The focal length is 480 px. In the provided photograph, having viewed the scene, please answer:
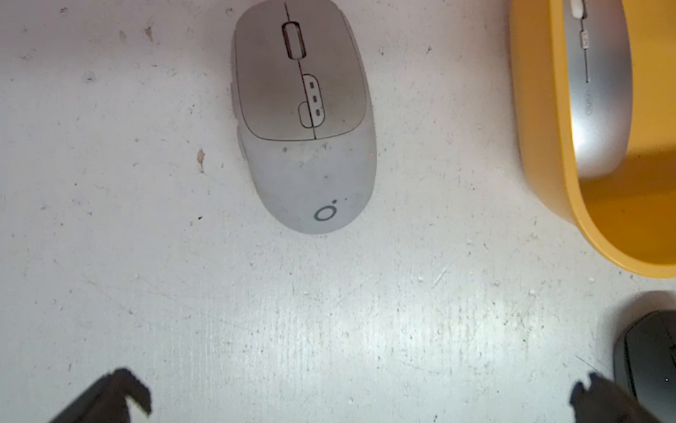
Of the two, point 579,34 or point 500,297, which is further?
point 500,297

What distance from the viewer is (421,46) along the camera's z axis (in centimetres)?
24.2

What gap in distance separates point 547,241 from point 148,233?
0.21 m

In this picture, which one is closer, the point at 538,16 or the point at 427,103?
the point at 538,16

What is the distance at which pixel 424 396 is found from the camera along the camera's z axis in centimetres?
27.9

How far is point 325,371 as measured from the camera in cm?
26.9

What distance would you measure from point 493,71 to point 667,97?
106 mm

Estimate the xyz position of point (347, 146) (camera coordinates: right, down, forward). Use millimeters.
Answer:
(5, -28, 213)

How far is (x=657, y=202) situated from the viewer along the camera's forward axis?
0.26 meters

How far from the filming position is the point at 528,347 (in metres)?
0.28

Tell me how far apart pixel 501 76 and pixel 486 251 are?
3.54 inches

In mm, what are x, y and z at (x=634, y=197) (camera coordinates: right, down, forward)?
(168, -8, 268)

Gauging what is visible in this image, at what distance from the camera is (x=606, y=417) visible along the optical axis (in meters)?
0.09

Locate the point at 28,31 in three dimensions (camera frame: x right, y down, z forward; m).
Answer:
(-0.146, -0.080, 0.220)

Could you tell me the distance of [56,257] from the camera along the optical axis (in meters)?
0.24

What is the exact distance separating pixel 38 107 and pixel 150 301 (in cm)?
10.3

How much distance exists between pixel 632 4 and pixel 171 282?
0.933ft

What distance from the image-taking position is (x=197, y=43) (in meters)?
0.23

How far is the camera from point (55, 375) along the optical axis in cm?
25.3

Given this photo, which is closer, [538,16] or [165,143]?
[538,16]

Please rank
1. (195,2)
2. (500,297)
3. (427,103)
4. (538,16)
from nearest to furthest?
(538,16)
(195,2)
(427,103)
(500,297)

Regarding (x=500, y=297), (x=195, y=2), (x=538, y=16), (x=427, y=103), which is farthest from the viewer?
(x=500, y=297)
